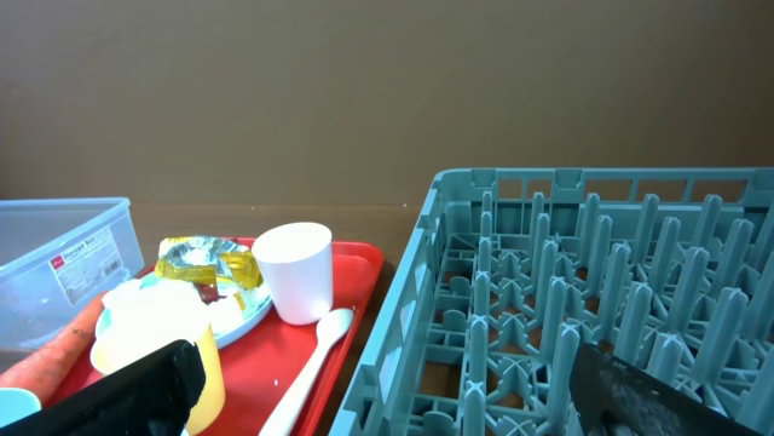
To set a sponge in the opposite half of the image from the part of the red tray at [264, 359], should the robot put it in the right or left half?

right

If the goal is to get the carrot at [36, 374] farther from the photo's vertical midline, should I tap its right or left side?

right

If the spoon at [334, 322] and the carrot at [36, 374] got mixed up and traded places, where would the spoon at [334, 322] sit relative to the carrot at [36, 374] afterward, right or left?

left

